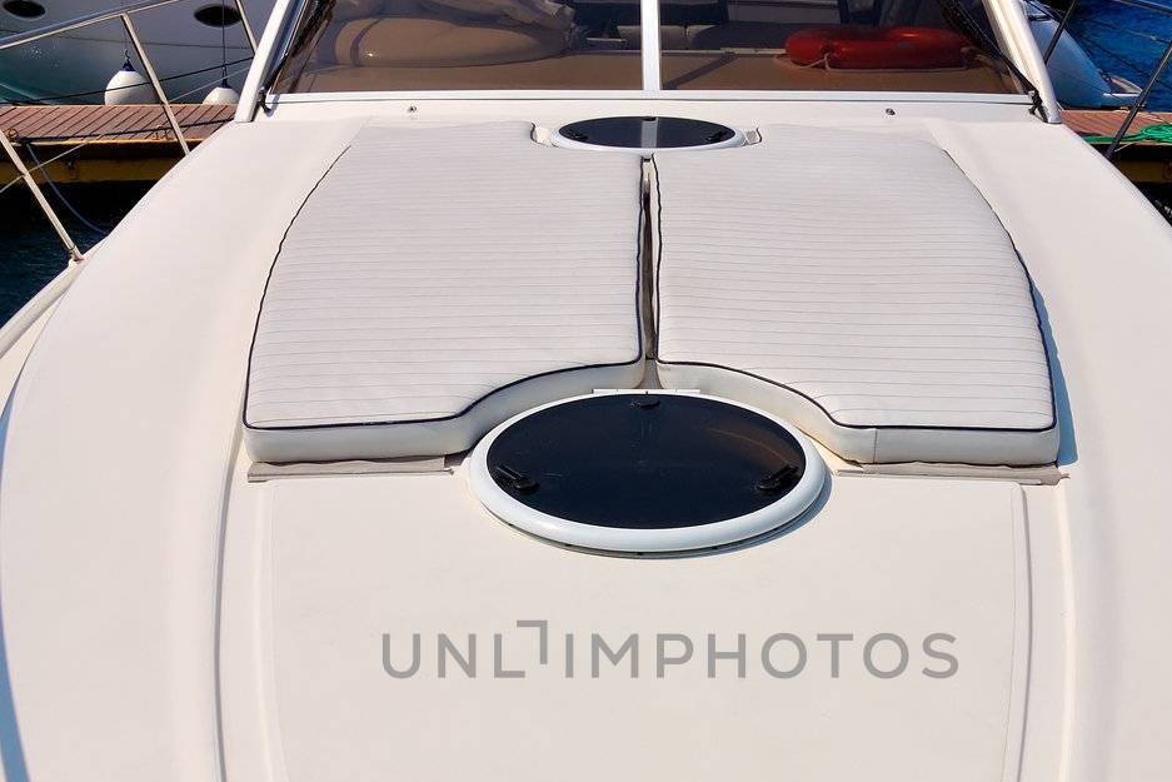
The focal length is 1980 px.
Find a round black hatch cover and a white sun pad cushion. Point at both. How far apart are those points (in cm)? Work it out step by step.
Round black hatch cover: at (646, 469), depth ≈ 377.0 cm
White sun pad cushion: at (852, 295), depth ≈ 407.8 cm
Offset across the image ≈ 57.3 cm
Depth offset = 407.8 - 377.0 = 30.8 cm
Total distance = √(offset across the image² + depth offset²) = √(57.3² + 30.8²) = 65.1 cm
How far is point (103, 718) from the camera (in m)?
3.519
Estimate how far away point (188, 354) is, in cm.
409.1
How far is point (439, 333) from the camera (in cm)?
395.0
